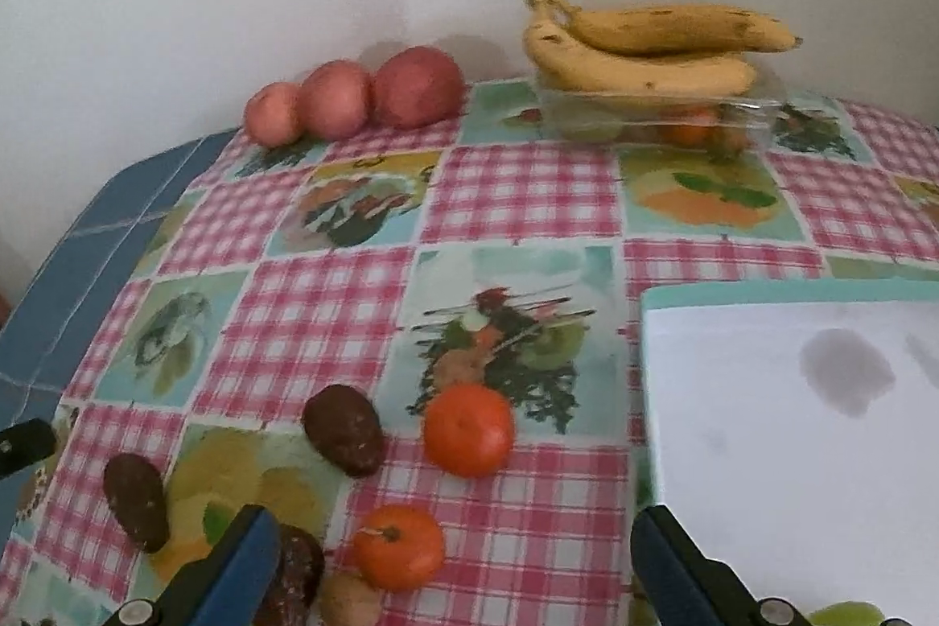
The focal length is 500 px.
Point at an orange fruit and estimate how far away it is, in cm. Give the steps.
Pixel: (469, 429)
Edge pixels: (468, 383), (468, 477)
Apparent size = 477 - 383 = 94 px
True size ≈ 3.9 cm
Depth = focal length * true size / apparent size = 500 * 3.9 / 94 = 20.7 cm
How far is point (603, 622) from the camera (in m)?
0.168
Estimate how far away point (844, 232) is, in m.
0.229
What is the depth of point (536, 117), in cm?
37.1
